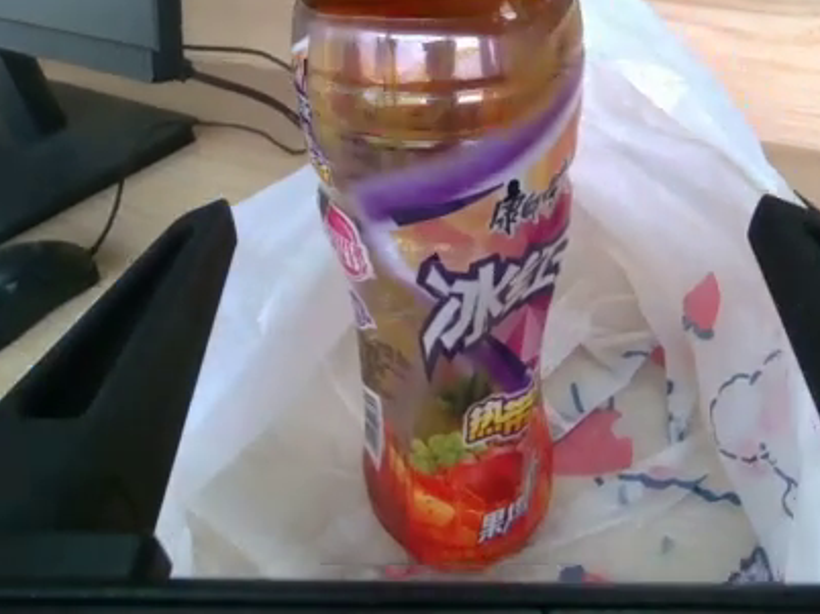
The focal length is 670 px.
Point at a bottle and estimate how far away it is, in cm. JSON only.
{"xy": [439, 19], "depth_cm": 10.6}
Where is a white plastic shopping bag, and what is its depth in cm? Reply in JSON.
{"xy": [702, 494], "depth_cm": 22.3}
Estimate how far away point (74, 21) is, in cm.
30.8
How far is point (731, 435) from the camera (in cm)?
23.3
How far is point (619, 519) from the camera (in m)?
0.219
